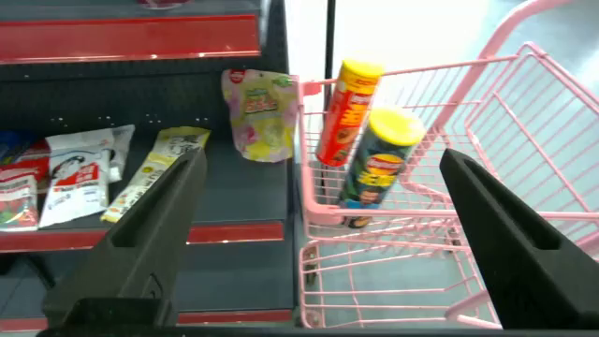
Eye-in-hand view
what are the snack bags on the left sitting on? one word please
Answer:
shelf
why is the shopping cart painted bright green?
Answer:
the cart isn't green, it's pink.
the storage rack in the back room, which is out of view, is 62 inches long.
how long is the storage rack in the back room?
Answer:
the storage rack is 62 inches long.
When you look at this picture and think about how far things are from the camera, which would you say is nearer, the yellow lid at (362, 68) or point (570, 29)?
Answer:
the yellow lid at (362, 68)
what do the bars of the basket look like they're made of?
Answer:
they look like coated metal wire.
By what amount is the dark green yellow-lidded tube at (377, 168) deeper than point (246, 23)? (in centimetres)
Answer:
8.0 cm
